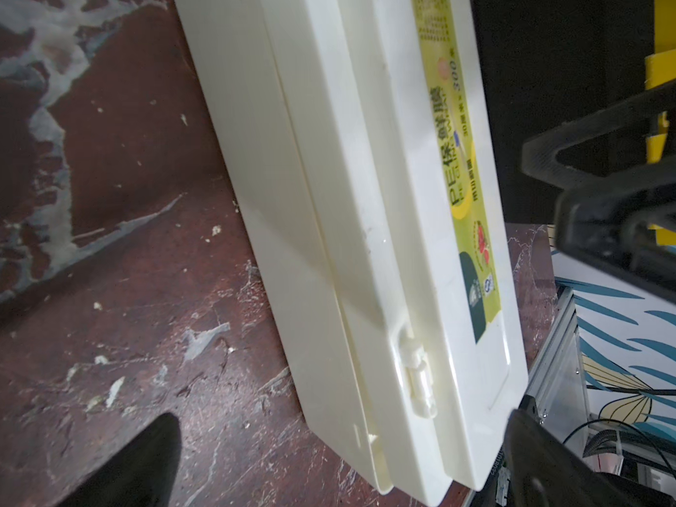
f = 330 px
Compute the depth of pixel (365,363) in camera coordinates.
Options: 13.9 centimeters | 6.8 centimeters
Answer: 13.9 centimeters
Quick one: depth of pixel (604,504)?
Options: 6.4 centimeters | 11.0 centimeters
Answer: 6.4 centimeters
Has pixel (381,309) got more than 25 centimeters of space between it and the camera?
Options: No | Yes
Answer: No
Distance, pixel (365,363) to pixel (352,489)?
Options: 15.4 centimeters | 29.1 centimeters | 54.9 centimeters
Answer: 15.4 centimeters
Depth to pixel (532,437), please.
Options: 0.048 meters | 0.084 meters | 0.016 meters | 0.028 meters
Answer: 0.084 meters
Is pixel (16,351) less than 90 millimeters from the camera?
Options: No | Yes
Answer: No
